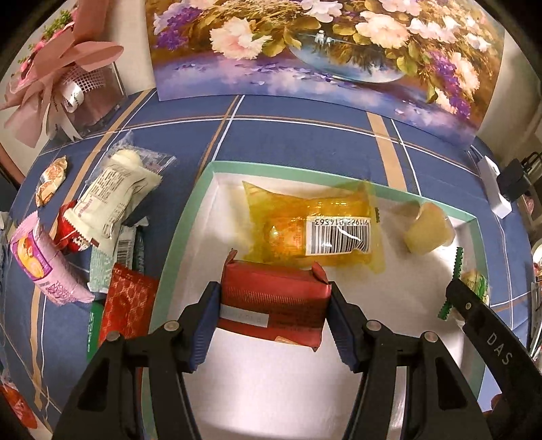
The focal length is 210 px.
Q1. Let me know the depth of the spot at <374, 220>. Use centimeters. Tell me briefly.
A1. The camera is 13.1 cm from the spot at <374, 220>.

Q2. For this image, determine the depth of the spot at <309, 61>. Use centimeters. Tell me briefly.
A2. 21.4 cm from the camera.

Q3. Of the spot at <412, 339> and the spot at <354, 147>, which one is farther from the camera? Tell me briefly.
A3. I'd go with the spot at <354, 147>.

Q4. So how far away from us is the spot at <389, 172> in this picture, in centimeters? Tell me briefly.
A4. Around 20.5 cm.

Q5. Depth estimate for the spot at <205, 172>, please. Use centimeters. Tell me briefly.
A5. That's 16.3 cm.

